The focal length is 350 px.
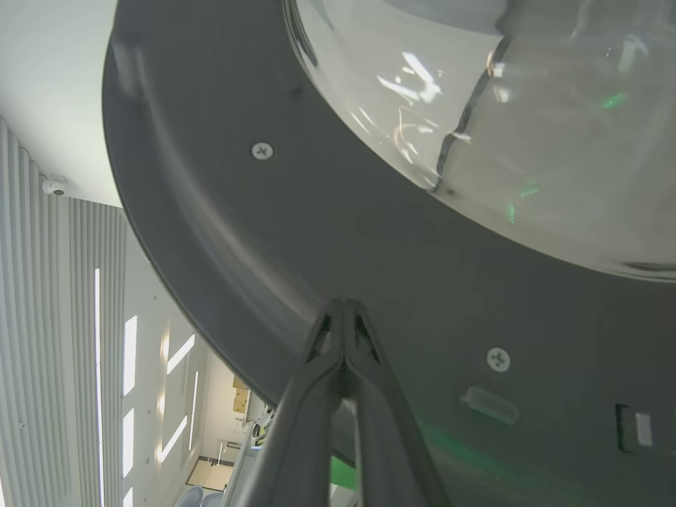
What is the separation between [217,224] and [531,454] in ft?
0.367

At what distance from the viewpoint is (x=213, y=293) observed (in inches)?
4.12

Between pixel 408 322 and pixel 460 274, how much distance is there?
26mm

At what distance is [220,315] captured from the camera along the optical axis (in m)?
0.103

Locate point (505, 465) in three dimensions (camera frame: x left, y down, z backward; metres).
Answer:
(-0.045, 0.057, -0.094)

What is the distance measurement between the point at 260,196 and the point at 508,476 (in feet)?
0.356

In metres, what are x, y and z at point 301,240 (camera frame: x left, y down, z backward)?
(0.012, -0.004, -0.112)

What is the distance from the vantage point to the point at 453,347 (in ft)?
0.358

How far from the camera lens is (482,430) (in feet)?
0.322

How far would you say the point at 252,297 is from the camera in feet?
0.342

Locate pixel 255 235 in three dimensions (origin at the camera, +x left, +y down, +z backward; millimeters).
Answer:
(26, -6, -110)

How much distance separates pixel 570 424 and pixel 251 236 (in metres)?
0.109

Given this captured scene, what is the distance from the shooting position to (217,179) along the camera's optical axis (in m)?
0.119

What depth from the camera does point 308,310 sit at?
10.4cm

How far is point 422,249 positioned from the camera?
0.119 m

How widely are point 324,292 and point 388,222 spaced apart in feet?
0.113

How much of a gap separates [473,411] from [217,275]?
0.085 metres

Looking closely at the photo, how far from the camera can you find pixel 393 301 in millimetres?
111
